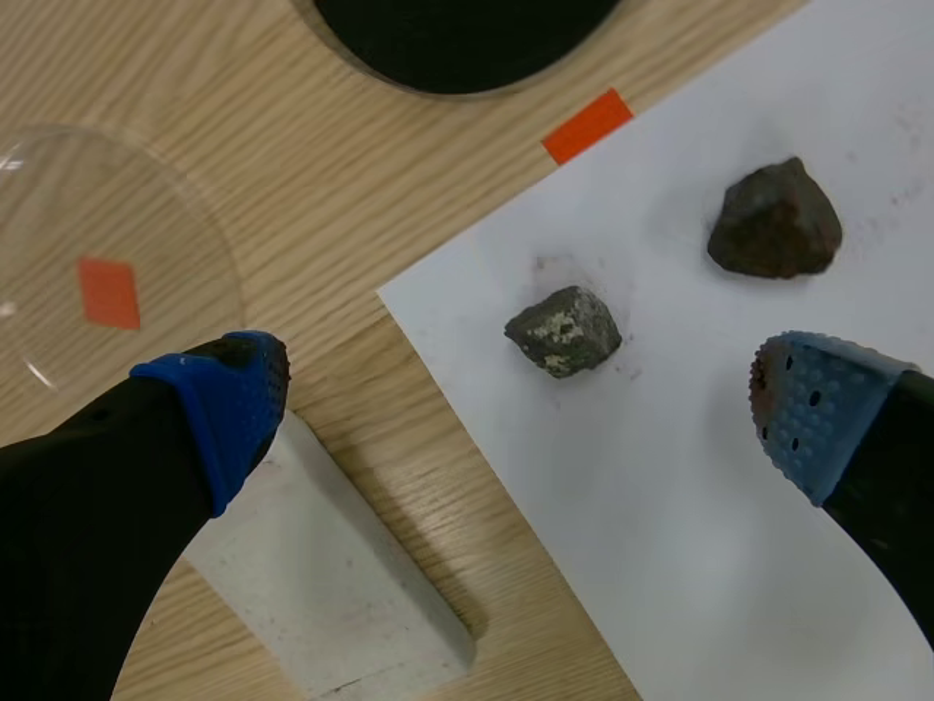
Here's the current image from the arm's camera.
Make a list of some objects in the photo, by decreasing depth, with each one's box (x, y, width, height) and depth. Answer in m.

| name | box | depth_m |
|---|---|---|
| white rectangular block | [185, 412, 289, 289] | 0.176 |
| orange tape piece | [79, 257, 61, 73] | 0.175 |
| clear round dish | [0, 127, 242, 313] | 0.172 |
| white paper sheet | [381, 0, 553, 701] | 0.160 |
| orange tape piece | [543, 89, 90, 76] | 0.133 |
| black round disc | [314, 0, 305, 95] | 0.133 |
| dark brown rock | [505, 286, 117, 92] | 0.128 |
| dark brown rock | [708, 158, 134, 121] | 0.115 |

